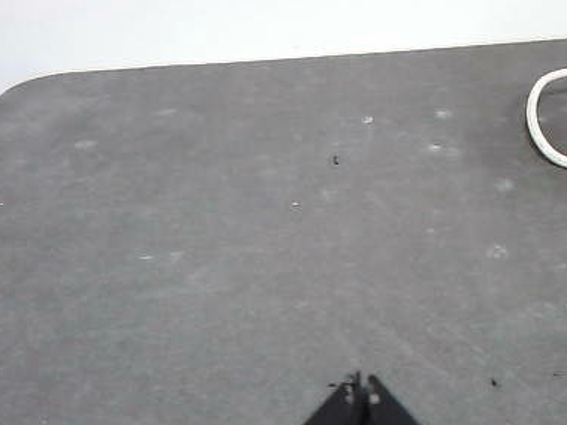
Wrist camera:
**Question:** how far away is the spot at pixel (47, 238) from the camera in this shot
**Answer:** 461 millimeters

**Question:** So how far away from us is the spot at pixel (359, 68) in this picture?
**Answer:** 715 millimeters

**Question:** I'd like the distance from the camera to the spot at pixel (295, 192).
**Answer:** 478 millimeters

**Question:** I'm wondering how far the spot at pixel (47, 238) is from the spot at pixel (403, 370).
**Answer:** 264 millimeters

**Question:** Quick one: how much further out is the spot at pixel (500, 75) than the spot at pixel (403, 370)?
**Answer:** 341 millimeters

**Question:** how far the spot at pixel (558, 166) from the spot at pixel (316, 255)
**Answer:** 196 millimeters

